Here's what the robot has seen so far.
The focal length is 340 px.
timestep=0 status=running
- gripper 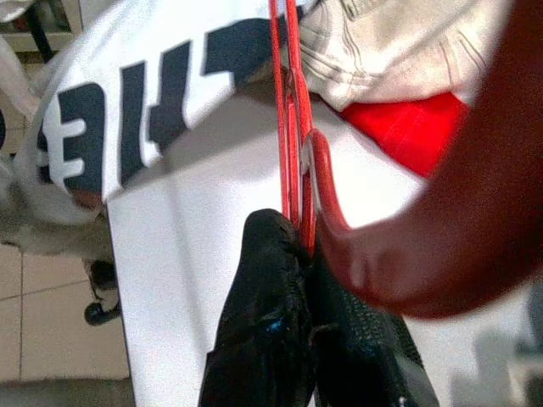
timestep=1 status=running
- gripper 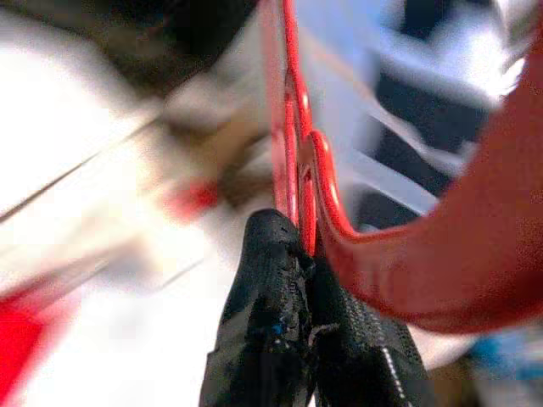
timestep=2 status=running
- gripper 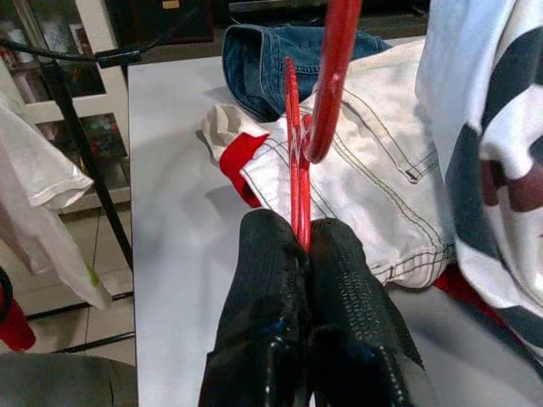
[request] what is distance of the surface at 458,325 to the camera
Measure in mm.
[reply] 216 millimeters
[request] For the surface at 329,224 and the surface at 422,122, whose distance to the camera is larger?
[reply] the surface at 422,122
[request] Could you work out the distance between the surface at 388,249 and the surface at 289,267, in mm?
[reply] 137 millimeters
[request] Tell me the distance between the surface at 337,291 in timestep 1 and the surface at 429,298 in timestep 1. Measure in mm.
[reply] 17 millimeters
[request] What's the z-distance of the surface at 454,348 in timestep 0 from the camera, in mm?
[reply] 217 millimeters
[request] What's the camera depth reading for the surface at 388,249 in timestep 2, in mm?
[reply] 189 millimeters
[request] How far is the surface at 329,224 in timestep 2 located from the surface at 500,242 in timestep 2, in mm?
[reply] 108 millimeters
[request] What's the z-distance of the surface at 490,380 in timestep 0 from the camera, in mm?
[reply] 210 millimeters
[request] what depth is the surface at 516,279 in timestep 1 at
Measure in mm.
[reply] 60 millimeters
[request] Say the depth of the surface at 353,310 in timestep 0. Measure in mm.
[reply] 67 millimeters
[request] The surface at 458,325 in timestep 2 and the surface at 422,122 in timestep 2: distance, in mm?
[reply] 133 millimeters
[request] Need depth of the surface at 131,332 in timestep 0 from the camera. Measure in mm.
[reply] 189 millimeters
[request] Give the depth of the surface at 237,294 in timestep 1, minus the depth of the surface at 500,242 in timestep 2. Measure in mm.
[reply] -83 millimeters
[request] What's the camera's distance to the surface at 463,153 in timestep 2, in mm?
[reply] 144 millimeters
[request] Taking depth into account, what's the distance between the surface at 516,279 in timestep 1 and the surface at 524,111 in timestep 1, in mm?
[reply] 29 millimeters
